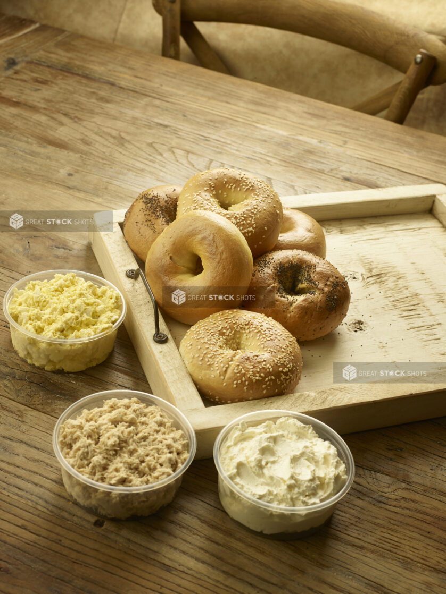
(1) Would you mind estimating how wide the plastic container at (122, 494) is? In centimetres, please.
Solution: 10.9 cm
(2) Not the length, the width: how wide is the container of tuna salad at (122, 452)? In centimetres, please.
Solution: 11.5 cm
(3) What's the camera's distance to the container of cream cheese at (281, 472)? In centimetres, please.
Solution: 73.4 cm
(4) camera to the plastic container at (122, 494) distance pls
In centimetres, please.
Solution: 72.0 cm
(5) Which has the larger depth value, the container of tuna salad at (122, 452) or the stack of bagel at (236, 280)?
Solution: The stack of bagel
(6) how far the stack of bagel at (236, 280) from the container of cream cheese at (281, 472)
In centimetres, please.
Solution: 21.0 cm
